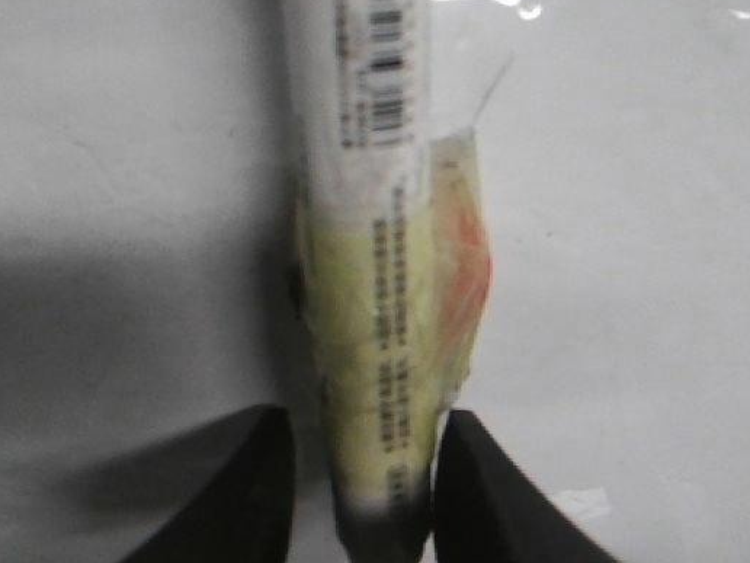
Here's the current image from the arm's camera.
Prompt: Up or down, and how much, to bring the fingers in line with the marker near <390, 316> in the wrist camera picture?
Response: up: 35 mm

Prompt: I need to center on the whiteboard near <659, 303>. Shift left or right?
Response: right

Prompt: I'm the arm. In my wrist camera, how far is the whiteboard near <659, 303> above or below where I'm pointing?
Response: up: 20 mm

Prompt: How far is the whiteboard near <659, 303> beyond where the jaws currently end, along the gripper axis?
Response: 18 mm

Prompt: Q: lateral offset of the marker near <390, 316> from the end effector's fingertips.
Response: right: 3 mm

